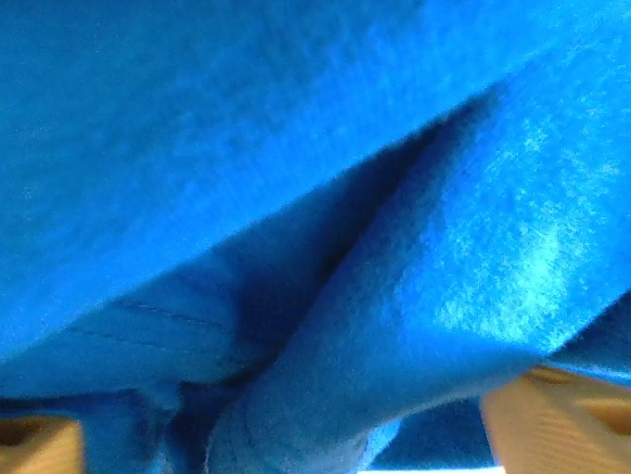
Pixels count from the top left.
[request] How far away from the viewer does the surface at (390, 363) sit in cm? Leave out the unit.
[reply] 7.3
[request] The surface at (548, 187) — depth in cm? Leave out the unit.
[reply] 7.0
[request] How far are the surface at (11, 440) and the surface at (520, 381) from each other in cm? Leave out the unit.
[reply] 9.1
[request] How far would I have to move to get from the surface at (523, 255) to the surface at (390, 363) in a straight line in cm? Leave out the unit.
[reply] 2.9
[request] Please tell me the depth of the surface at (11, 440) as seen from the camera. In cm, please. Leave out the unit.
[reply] 7.0
